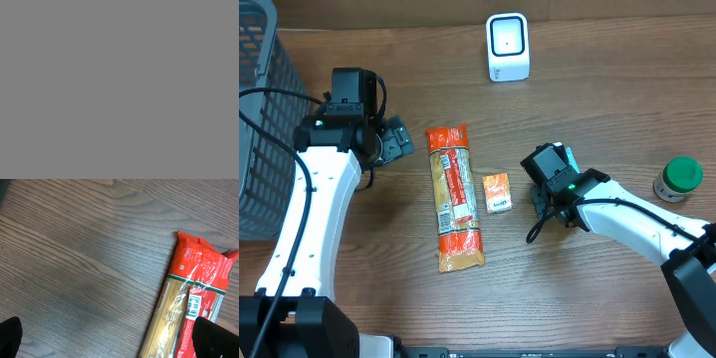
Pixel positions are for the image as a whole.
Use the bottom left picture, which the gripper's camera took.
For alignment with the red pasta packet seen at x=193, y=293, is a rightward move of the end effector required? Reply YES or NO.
YES
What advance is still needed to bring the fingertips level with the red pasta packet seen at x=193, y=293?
About 10.6 cm.
